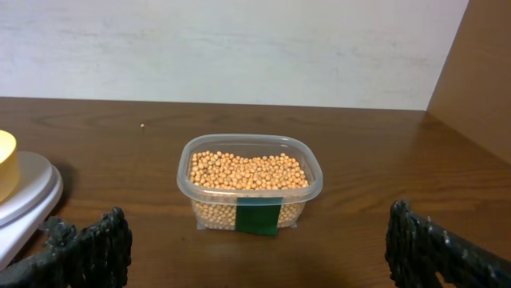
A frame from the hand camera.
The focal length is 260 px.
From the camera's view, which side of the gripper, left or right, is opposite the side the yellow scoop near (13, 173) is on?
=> Right
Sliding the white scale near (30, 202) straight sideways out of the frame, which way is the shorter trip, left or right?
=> Left
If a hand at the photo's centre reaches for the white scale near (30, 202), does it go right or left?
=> Left
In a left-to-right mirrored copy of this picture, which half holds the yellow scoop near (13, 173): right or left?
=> Right
